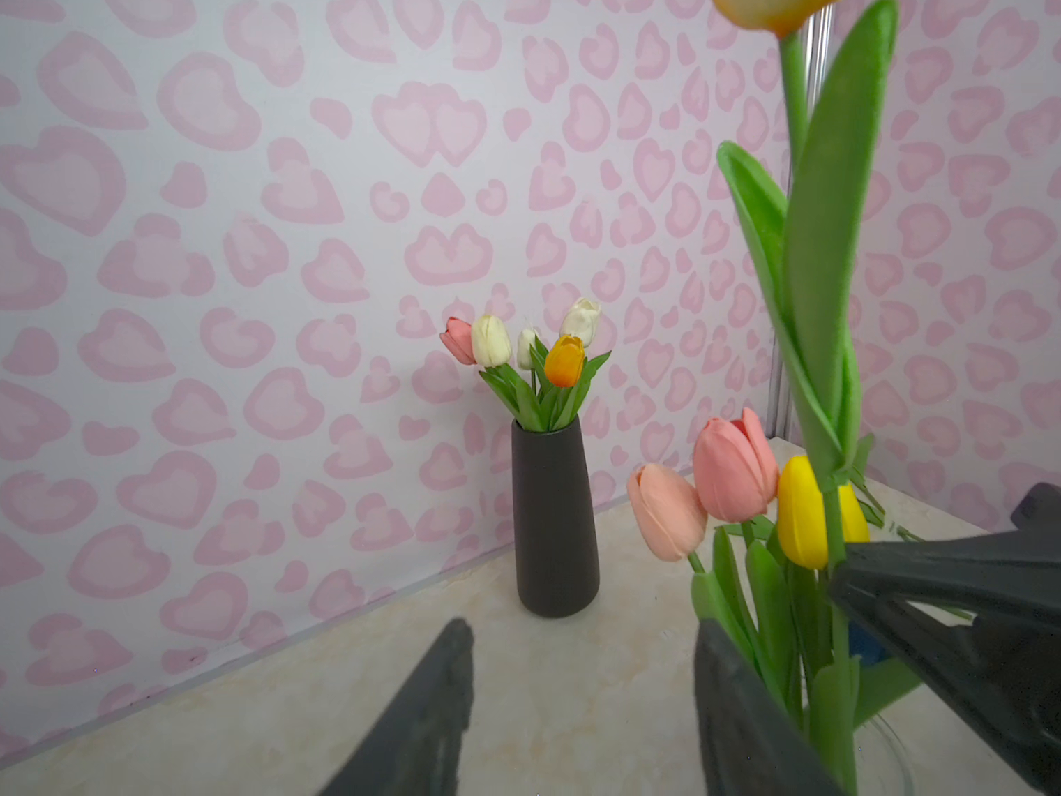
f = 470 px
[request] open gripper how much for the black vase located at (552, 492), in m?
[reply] around 0.086 m
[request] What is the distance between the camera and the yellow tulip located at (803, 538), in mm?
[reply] around 191 mm
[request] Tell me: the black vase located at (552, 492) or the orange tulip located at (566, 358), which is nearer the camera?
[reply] the orange tulip
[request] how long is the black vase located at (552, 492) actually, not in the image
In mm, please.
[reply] around 203 mm
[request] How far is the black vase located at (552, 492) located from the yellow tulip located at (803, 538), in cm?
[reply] around 31.5 cm
